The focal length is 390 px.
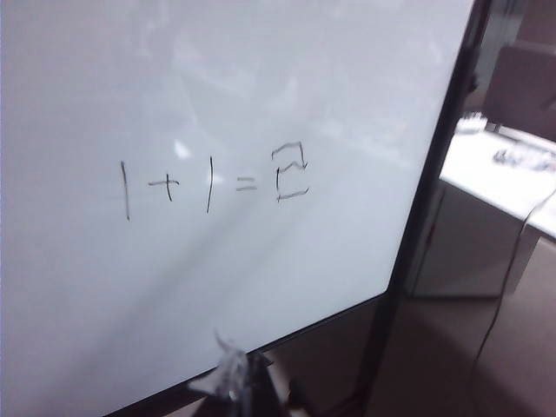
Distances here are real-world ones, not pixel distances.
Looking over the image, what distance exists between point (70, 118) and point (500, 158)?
4.691 ft

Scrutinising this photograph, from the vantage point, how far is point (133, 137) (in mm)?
382

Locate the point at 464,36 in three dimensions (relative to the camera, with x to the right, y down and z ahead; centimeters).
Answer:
(26.8, -25.9, 59.4)

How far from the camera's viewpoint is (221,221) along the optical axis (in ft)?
1.610

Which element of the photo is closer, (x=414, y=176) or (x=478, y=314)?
(x=414, y=176)

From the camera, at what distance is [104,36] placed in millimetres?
331

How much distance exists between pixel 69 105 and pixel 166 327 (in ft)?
1.005

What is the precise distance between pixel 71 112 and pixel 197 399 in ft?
1.425

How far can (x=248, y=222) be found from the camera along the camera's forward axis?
519 millimetres

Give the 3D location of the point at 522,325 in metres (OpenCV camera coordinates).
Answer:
(1.056, 0.516, 1.764)

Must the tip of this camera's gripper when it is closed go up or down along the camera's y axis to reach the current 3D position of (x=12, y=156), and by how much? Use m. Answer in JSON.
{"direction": "up", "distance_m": 0.082}

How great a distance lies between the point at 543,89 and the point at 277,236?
1579 millimetres

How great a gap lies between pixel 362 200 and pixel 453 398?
112.0 centimetres

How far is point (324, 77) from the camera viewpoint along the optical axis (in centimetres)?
48.2

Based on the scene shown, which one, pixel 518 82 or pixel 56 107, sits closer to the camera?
pixel 56 107

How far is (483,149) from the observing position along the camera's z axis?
1.500 metres

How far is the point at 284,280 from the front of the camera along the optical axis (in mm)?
617

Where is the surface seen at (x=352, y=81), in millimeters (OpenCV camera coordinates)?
(86, -165, 509)

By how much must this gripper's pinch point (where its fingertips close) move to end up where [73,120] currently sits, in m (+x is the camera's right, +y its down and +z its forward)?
(-0.176, -0.116, 0.251)

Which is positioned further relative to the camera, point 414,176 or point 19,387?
point 414,176

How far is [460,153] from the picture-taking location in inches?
56.92

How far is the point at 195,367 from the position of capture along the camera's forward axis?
59.1cm

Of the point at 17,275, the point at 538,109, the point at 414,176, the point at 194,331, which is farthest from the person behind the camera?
the point at 538,109

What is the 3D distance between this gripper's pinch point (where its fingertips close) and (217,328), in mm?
511

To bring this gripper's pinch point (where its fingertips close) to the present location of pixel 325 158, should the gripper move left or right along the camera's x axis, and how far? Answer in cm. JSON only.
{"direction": "right", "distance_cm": 6.5}

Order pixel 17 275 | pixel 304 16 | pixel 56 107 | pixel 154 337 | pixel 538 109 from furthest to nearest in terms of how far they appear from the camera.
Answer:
pixel 538 109 → pixel 154 337 → pixel 304 16 → pixel 17 275 → pixel 56 107

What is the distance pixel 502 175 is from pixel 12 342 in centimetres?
133.7
